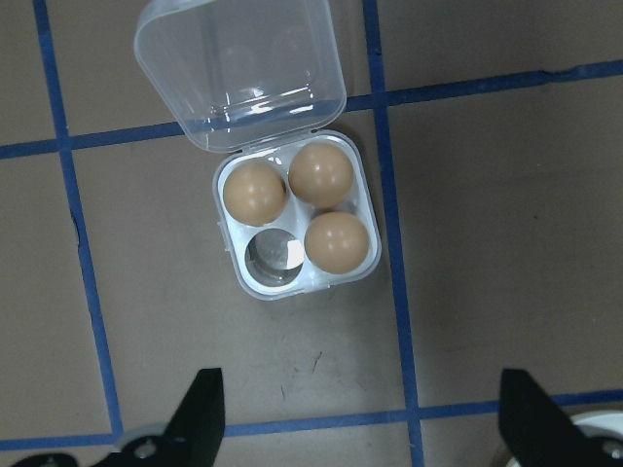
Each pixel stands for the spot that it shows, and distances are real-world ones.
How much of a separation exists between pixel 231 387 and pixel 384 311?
0.440 feet

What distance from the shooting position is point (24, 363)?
0.36m

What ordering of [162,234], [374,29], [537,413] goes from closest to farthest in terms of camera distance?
[537,413]
[374,29]
[162,234]

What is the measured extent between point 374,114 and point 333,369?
19.3cm

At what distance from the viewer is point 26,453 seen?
37.3 cm

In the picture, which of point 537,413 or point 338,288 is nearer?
point 537,413

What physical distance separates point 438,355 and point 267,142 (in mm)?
202

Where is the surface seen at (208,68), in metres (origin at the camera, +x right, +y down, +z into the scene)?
(-0.076, -0.117, 0.320)

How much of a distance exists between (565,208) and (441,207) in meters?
0.09

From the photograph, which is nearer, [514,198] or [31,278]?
[514,198]

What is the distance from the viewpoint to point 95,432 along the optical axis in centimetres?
36.5

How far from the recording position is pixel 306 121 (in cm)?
32.1

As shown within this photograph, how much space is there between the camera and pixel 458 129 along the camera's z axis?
31.8cm

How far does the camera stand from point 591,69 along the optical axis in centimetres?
30.8

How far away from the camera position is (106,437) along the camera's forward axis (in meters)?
0.36

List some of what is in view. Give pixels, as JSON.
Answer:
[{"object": "small clear tray", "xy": [292, 280]}]

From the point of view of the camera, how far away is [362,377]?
34.6 cm

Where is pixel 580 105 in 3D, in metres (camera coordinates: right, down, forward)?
(0.184, -0.089, 0.311)
